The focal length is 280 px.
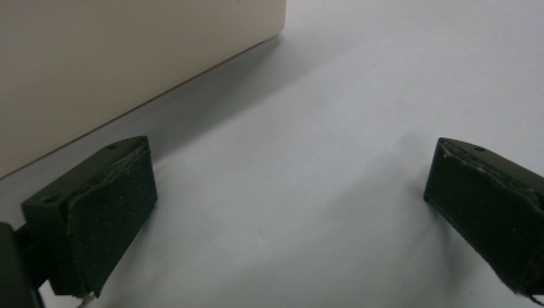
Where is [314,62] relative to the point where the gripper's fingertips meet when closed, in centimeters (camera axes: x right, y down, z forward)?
(0.9, -4.7, 0.5)

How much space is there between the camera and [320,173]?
0.098 m

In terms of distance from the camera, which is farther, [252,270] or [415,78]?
[415,78]

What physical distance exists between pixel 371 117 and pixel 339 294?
0.211ft

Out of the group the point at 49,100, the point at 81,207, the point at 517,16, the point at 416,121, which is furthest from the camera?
the point at 517,16

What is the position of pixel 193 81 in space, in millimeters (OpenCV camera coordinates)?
(-32, -29, 113)

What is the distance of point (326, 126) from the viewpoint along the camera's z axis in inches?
4.17

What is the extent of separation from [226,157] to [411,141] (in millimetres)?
69

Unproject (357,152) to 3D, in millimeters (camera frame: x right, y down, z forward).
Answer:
(31, -1, 102)

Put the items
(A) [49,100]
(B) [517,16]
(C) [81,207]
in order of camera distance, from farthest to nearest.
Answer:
(B) [517,16]
(A) [49,100]
(C) [81,207]

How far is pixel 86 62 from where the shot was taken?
0.260 ft

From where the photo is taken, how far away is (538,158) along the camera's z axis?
10.3 centimetres

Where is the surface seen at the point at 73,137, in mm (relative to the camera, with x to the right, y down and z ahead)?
(-64, -5, 89)

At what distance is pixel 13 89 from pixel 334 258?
0.335 ft

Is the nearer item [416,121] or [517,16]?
[416,121]

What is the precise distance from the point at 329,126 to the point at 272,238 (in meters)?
0.046

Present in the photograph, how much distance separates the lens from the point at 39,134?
0.290 ft

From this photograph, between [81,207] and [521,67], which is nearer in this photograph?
[81,207]

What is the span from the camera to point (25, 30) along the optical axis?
6.6 centimetres

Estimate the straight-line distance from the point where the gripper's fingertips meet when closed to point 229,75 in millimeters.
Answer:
48

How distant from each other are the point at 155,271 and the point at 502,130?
0.135 m

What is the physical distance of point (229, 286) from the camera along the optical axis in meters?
0.083

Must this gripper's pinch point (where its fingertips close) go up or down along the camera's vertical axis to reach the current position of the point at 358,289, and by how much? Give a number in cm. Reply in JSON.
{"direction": "down", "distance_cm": 3.3}

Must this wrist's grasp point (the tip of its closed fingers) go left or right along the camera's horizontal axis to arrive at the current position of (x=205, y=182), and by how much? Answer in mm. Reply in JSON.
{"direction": "left", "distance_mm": 32}

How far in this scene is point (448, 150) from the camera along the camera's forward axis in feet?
0.233

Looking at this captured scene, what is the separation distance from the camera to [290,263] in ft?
0.281

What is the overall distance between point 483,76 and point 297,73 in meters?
0.080
